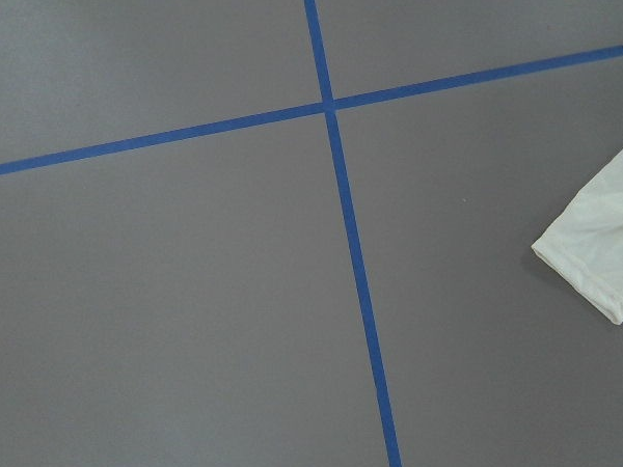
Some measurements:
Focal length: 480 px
Give me the depth of the sleeve cuff near 600,250. Roughly is fine.
About 0.40 m.
If I'm looking through this camera, how far away is pixel 201,193? Roughly is fine.
The depth is 0.43 m.
How long would a straight line from the sleeve cuff near 600,250 to pixel 201,193 be? Roughly is fine.
Straight line: 0.35 m.
What depth would a depth sensor at the camera report for pixel 134,5? Roughly is fine.
Around 0.45 m.
Camera distance of pixel 429,450? Roughly is fine.
About 0.40 m.
